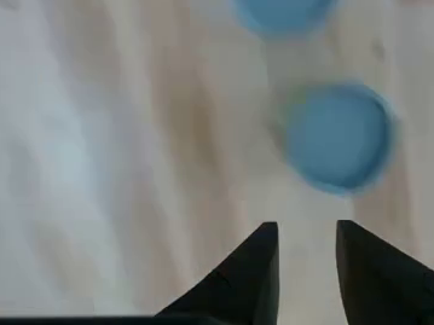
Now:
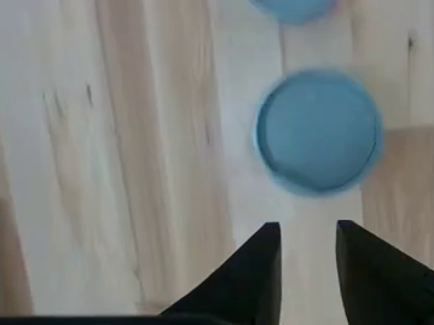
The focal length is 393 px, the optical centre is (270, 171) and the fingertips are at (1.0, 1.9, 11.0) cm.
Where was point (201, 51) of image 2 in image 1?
[188, 68]
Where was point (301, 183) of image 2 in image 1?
[323, 181]
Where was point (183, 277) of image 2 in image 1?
[187, 271]
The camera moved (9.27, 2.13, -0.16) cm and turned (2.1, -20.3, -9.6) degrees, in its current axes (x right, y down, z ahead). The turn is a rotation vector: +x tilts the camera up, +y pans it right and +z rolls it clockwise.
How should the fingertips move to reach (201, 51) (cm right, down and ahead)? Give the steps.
Match in image 1: (188, 68)
Lens distortion: small
Without the rotation = (188, 68) rotated by (-2.1, 20.3, 9.6) degrees = (345, 83)
Disparity in x = 345 - 201 = 144 px
Pixels from centre = 345 - 270 = 75 px
Depth = (focal length * move right - pixels from centre * move ahead) / disparity = (393 * 9.27 - 75 * (-0.16)) / 144 = (3643.11 - (-12)) / 144 = 3655.11 / 144 = 25.4 cm
Right of the camera = (x - centre x) * depth / focal length = (201 - 270) * 25.4 / 393 = -4.5 cm
Down from the camera = (y - centre y) * depth / focal length = (51 - 171) * 25.4 / 393 = -7.8 cm
Offset = (right, down, depth) - fingertips = (-4.5, -7.8, 25.4) - (1.0, 1.9, 11.0) = (-5.5, -9.7, 14.4) cm
Is that point where the fingertips would close? no
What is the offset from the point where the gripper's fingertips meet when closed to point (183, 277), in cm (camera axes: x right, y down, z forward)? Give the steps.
Match in image 1: (187, 271)
Lens distortion: small
Without the rotation = (187, 271) rotated by (-2.1, 20.3, 9.6) degrees = (310, 281)
Disparity in x = 310 - 183 = 127 px
Pixels from centre = 310 - 270 = 40 px
Depth = (focal length * move right - pixels from centre * move ahead) / disparity = (393 * 9.27 - 40 * (-0.16)) / 127 = (3643.11 - (-6.4)) / 127 = 3649.51 / 127 = 28.7 cm
Right of the camera = (x - centre x) * depth / focal length = (183 - 270) * 28.7 / 393 = -6.4 cm
Down from the camera = (y - centre y) * depth / focal length = (277 - 171) * 28.7 / 393 = 7.7 cm
Offset = (right, down, depth) - fingertips = (-6.4, 7.7, 28.7) - (1.0, 1.9, 11.0) = (-7.4, 5.8, 17.7) cm
Is that point where the fingertips would close? no
